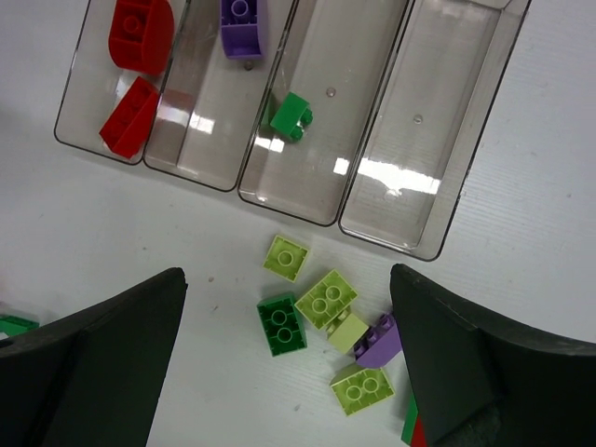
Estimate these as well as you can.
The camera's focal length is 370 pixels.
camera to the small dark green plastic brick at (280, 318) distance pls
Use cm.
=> Around 32.2 cm
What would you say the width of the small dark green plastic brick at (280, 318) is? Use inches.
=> Around 1.3 in
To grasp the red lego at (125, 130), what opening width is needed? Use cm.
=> Around 3.5 cm
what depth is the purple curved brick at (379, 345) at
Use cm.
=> Around 30.1 cm
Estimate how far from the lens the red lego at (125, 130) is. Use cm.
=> Around 30.9 cm
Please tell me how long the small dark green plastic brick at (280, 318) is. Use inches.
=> Around 2.0 in
